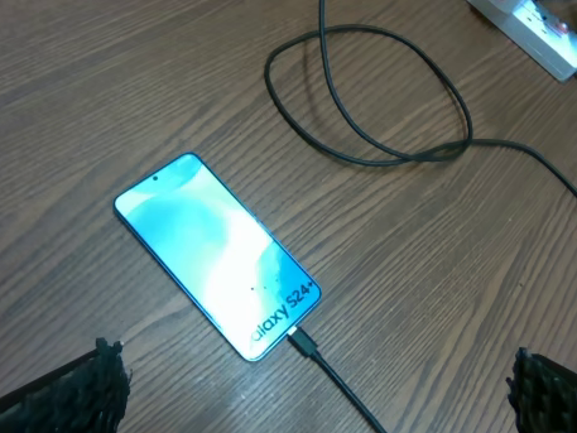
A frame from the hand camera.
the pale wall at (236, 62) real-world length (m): Can't see any pale wall
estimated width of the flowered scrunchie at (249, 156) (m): No flowered scrunchie in this image
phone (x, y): (219, 255)
